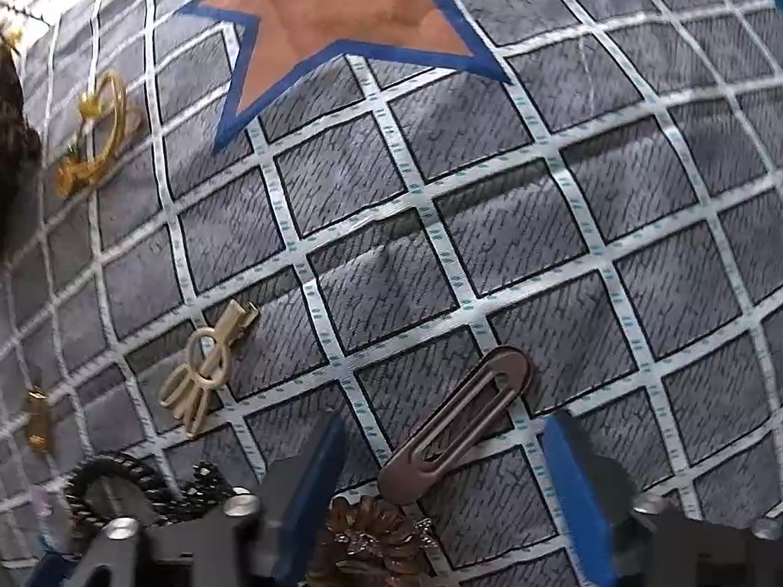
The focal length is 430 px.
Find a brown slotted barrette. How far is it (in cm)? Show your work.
Pixel: (409, 471)
Opposite edges: (387, 499), (524, 353)
Size in the image = √((524 - 387)² + (499 - 353)²) = 200 px
Real size ≈ 5.9 cm
Distance from the camera = focal length · real size / size in the image = 430 · 5.9 / 200 = 12.7 cm
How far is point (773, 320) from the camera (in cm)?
12.0
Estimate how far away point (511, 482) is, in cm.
12.3
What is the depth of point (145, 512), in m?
0.131
